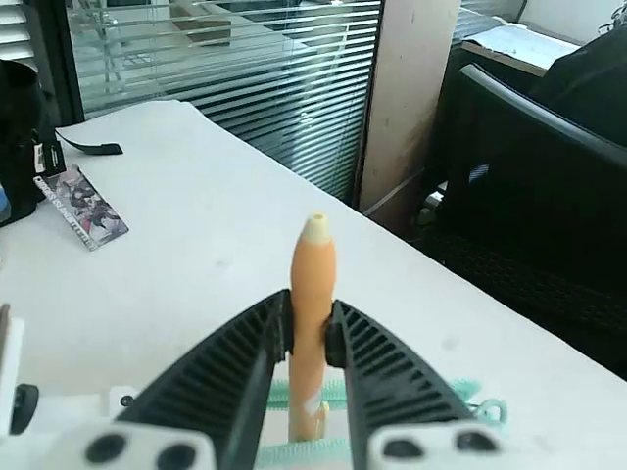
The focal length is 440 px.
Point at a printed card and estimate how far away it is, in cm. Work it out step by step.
Pixel: (82, 204)
Edges: (58, 176), (111, 240)
Size in pixels = sqrt((111 - 58)**2 + (240 - 176)**2) = 83 px
True size ~ 9.4 cm
Distance from the camera = focal length * true size / size in pixels = 440 * 9.4 / 83 = 49.8 cm
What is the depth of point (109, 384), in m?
0.372
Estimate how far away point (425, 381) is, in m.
0.095
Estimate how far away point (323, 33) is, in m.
1.029
